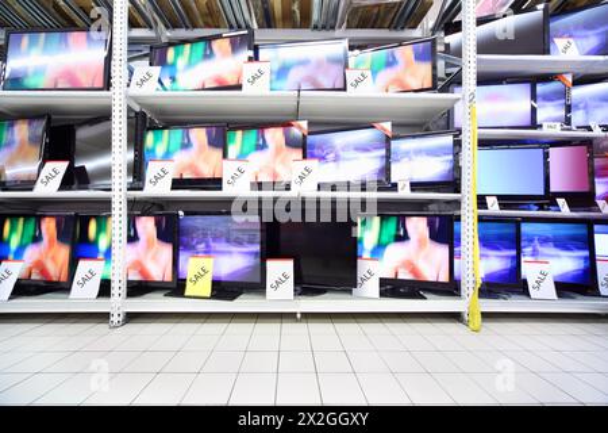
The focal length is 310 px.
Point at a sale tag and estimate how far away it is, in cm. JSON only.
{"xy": [199, 276], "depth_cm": 216.2}
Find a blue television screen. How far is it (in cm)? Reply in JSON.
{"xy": [558, 249], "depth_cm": 222.2}
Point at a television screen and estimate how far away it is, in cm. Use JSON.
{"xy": [203, 62], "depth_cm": 232.4}
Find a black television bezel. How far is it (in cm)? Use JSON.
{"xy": [203, 39], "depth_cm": 233.7}
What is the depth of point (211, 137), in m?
2.286
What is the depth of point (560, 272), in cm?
224.6
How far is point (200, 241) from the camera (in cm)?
221.4
